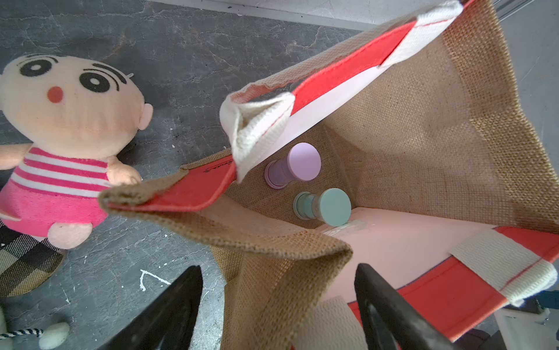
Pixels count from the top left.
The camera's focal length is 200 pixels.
Seen from the camera, the point at <498, 120> lies at a depth of 5.9 in.
From the viewpoint of this photo, the point at <163, 33> is 11.8 in away.
Of the point at <393, 169> and the point at <206, 29>, the one farther from the camera is the point at <206, 29>.
The camera sees the point at <478, 92> at a depth of 6.0 in.
The z-distance from the camera to the point at <377, 175> is 10.8 in.
The camera is separated from the point at <239, 27> by 13.4 in.
